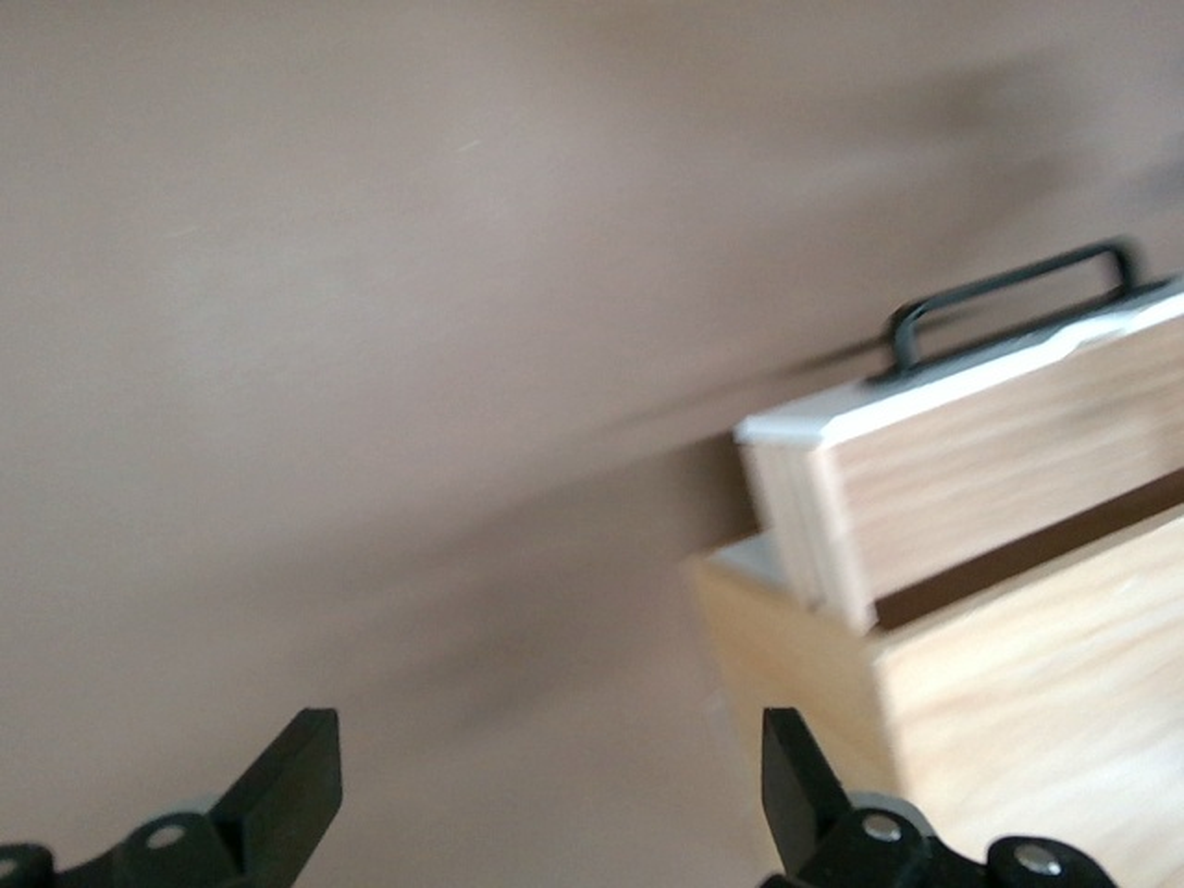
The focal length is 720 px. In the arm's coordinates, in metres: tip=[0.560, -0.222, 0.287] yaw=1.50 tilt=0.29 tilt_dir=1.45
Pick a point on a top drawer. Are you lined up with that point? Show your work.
Top drawer: at (962, 465)
Spot straight below the gripper: (447, 510)
Offset right in the image ≈ 0.277 m
Offset up in the image ≈ 0.027 m
Image right, in the arm's axes = (cos(yaw), sin(yaw)) = (cos(1.50), sin(1.50)) = (0.071, 0.997)
Image up, in the arm's axes = (-sin(yaw), cos(yaw)) = (-0.997, 0.071)
Move = offset right × image right + offset up × image up = 0.277 × (0.071, 0.997) + 0.027 × (-0.997, 0.071) = (-0.007, 0.278) m
Target = tip + move = (0.560, -0.222) + (-0.007, 0.278) = (0.553, 0.056) m
Distance to move = √((-0.007)² + 0.278²) = 0.278 m
Lined up (within 0.02 m)? 0.278 ≥ 0.02, so no
